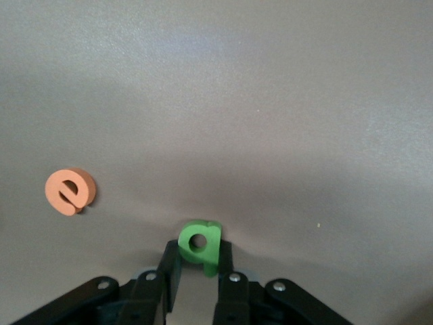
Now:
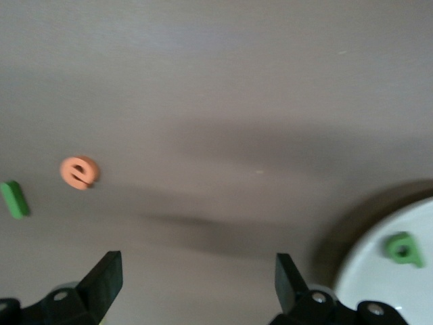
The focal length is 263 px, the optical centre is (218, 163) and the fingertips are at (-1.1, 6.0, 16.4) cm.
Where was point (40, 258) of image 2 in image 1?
out of view
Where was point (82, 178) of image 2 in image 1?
[72, 200]
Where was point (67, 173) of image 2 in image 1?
[54, 191]
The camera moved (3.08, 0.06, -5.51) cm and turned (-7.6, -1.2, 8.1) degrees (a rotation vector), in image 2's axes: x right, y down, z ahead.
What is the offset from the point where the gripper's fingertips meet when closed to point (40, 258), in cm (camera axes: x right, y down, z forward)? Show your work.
Match in image 1: out of view, so can't triangulate
Depth by eye ≈ 24.1 cm
Right of the camera ≈ -16.5 cm
Down from the camera ≈ 8.9 cm
Offset = (right, down, depth) - fingertips = (-16.5, 8.9, 24.1) - (-1.1, 6.0, 16.4) = (-15.4, 2.9, 7.7) cm
Would the fingertips close on that exact spot? no
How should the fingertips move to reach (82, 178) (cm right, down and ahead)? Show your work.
Match in image 1: (72, 200)
Lens distortion: small
Corrected for the turn = (72, 200) rotated by (7.6, 1.2, -8.1) degrees = (85, 184)
Disparity in y = 184 - 178 = 6 px, too small to triangulate
Depth by eye ≈ 20.9 cm
Right of the camera = (x - centre x) * depth / focal length = (82 - 218) * 20.9 / 263 = -10.8 cm
Down from the camera = (y - centre y) * depth / focal length = (178 - 163) * 20.9 / 263 = 1.2 cm
Offset = (right, down, depth) - fingertips = (-10.8, 1.2, 20.9) - (-1.1, 6.0, 16.4) = (-9.7, -4.8, 4.5) cm
Would the fingertips close on that exact spot? no
